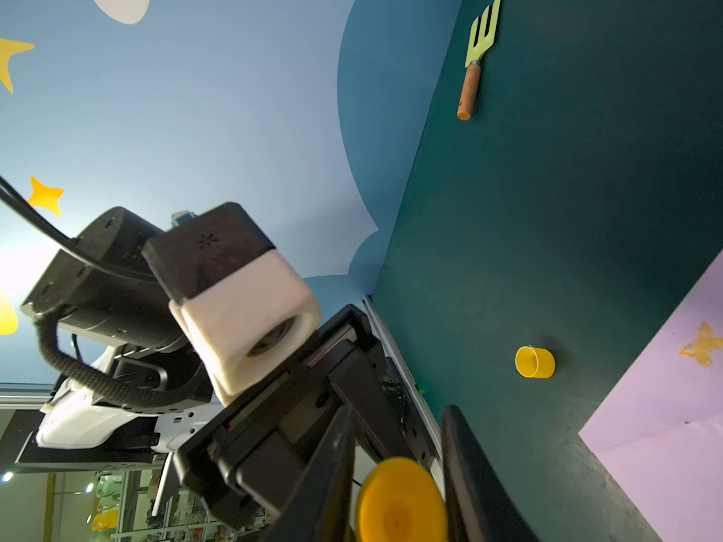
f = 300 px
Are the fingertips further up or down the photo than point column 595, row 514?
In the photo, the fingertips appear further up.

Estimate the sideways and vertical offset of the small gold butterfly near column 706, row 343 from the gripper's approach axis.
Aligning the claw with the small gold butterfly near column 706, row 343 in the gripper's own frame takes 19.9 cm right and 4.8 cm down.

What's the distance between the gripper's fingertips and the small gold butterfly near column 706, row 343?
Close to 22.3 cm.

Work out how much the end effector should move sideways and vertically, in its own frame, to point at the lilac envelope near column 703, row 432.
In the end effector's frame, pointing the fingers straight at the lilac envelope near column 703, row 432 calls for a shift of 19.1 cm right and 9.0 cm down.

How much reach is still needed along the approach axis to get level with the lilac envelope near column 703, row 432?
6.3 cm in the pointing direction.

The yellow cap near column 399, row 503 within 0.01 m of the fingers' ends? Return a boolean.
False

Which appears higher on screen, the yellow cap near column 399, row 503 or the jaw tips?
The jaw tips are higher in the photo.

